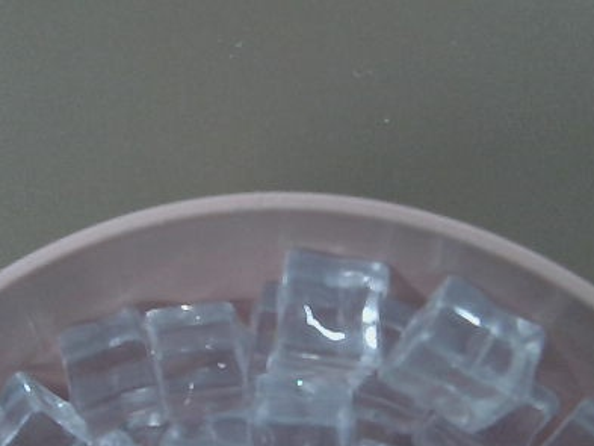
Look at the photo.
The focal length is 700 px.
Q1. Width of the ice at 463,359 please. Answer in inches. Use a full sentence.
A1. Edge to edge, the ice at 463,359 spans 1.2 inches.

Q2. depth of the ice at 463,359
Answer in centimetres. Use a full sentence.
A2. The ice at 463,359 is at a depth of 15.2 centimetres.

